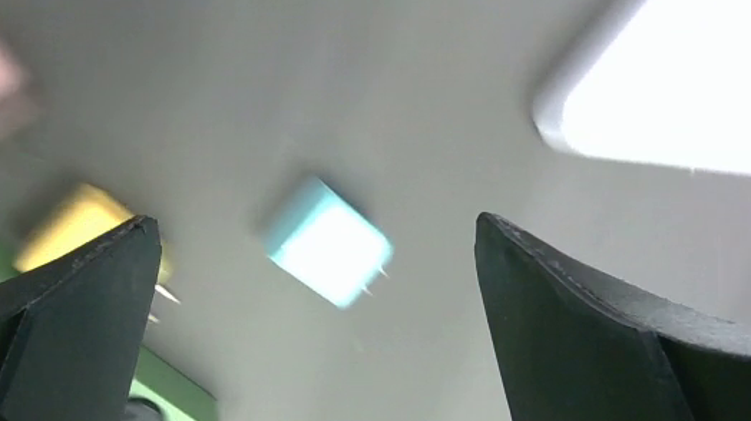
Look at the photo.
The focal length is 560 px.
Question: Along the approach direction, how far must the gripper still advance to reach the light teal plug at (328,242)?
Answer: 2.1 inches

Question: So if I just push forward from here, do I pass within 2 inches of the light teal plug at (328,242)? (yes/no)
Answer: no

